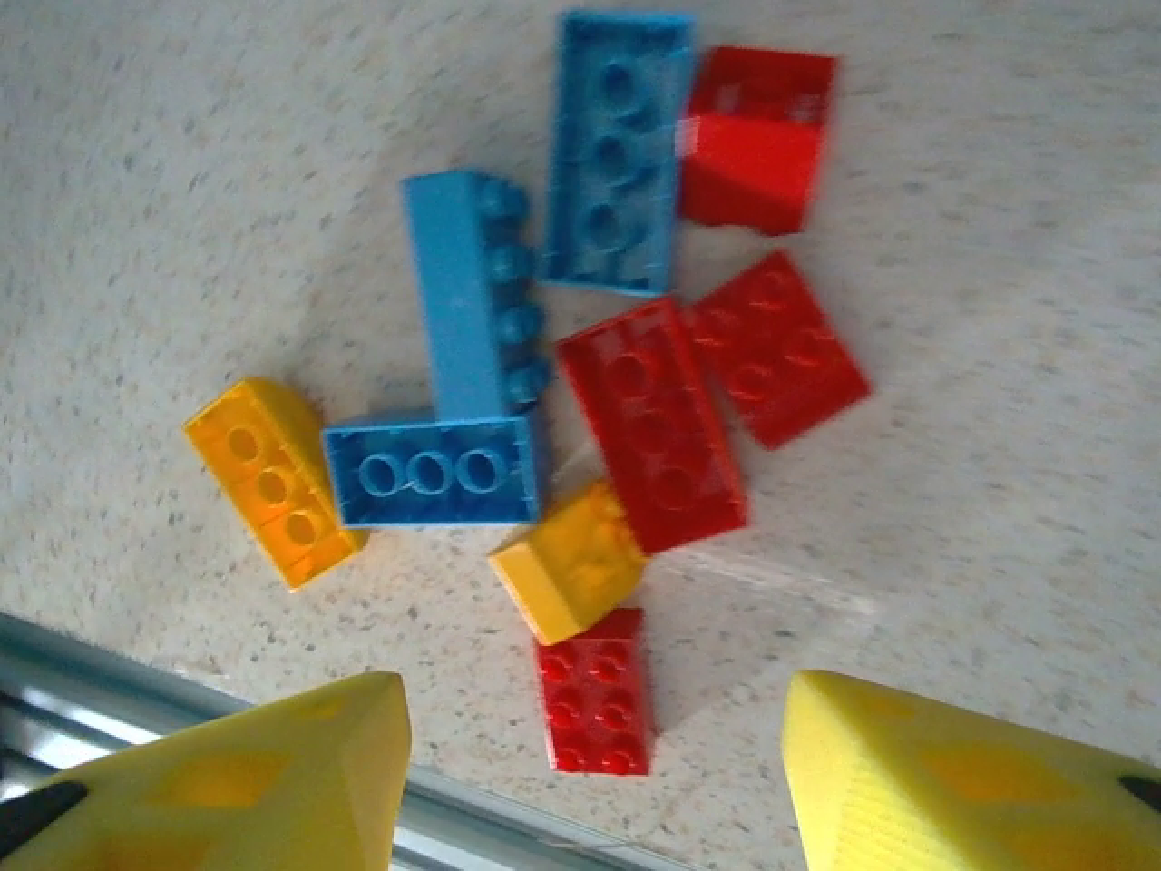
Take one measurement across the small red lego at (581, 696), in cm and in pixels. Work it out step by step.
Physical size ≈ 3.3 cm
Endpoints: (541, 700), (648, 690)
Apparent size = √((648 − 541)² + (700 − 690)²) = 107 px
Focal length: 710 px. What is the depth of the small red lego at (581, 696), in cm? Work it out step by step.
Distance = focal length × physical size ÷ apparent size = 710 × 3.3 ÷ 107 = 21.9 cm
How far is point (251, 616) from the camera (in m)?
0.27
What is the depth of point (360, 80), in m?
0.20
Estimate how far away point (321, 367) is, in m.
0.23
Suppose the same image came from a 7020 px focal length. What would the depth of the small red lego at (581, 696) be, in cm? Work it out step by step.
Distance = focal length × physical size ÷ apparent size = 7020 × 3.3 ÷ 107 = 216.5 cm
